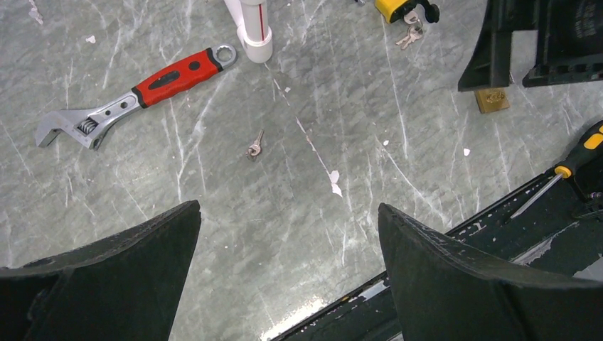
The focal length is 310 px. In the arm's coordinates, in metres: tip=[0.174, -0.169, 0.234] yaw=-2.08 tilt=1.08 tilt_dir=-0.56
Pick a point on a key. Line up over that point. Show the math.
Key: pixel (415, 31)
Where the gripper would land: (280, 222)
Error right in the picture: about 0.178 m
Error up in the picture: about 0.257 m
Picture right, in the arm's axes = (cos(yaw), sin(yaw)) = (cos(-2.08), sin(-2.08)) = (-0.487, -0.873)
Picture up, in the arm's axes = (-sin(yaw), cos(yaw)) = (0.873, -0.487)
Move = error right * picture right + error up * picture up = 0.178 * (-0.487, -0.873) + 0.257 * (0.873, -0.487) = (0.138, -0.281) m
Goal = tip + move = (0.174, -0.169) + (0.138, -0.281) = (0.312, -0.450) m
Length of the move = sqrt(0.138^2 + (-0.281)^2) = 0.313 m
Lined up to begin with (within 0.02 m)? 0.313 >= 0.02, so no
